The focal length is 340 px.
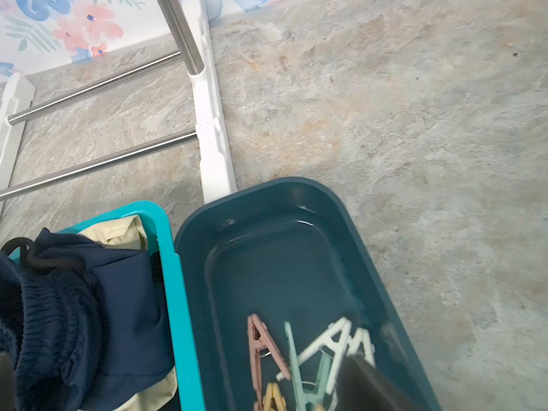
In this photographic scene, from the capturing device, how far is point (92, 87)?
50.4cm

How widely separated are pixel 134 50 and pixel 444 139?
50.1cm

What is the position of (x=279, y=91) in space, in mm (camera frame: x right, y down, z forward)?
(3, -148, 480)

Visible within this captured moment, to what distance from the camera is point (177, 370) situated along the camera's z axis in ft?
0.808

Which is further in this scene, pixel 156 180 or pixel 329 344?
pixel 156 180

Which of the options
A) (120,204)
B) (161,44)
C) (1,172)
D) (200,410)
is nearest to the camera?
(200,410)

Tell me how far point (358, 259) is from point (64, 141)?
49.0 cm

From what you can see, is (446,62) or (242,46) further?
(242,46)

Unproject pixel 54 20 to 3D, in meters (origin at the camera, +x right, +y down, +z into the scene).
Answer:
(-0.416, -0.332, 0.546)

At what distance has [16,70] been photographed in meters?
0.626

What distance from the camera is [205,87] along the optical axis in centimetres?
44.5

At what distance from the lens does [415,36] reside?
1.576ft

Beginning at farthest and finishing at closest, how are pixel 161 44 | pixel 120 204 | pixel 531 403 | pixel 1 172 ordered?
pixel 161 44, pixel 1 172, pixel 120 204, pixel 531 403

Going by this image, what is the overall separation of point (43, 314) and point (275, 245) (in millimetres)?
235

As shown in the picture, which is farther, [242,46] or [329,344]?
[242,46]

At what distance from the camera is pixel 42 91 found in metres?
0.582

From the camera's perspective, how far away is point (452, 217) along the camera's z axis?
0.379 metres

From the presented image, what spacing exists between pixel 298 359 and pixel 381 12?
43.8 centimetres

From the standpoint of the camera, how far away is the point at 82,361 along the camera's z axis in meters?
0.220

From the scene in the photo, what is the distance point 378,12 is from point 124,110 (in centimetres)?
40.2

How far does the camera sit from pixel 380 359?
32.5cm

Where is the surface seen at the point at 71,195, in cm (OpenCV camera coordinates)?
(-30.7, -1.3, 45.9)

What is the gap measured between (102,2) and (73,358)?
570 mm
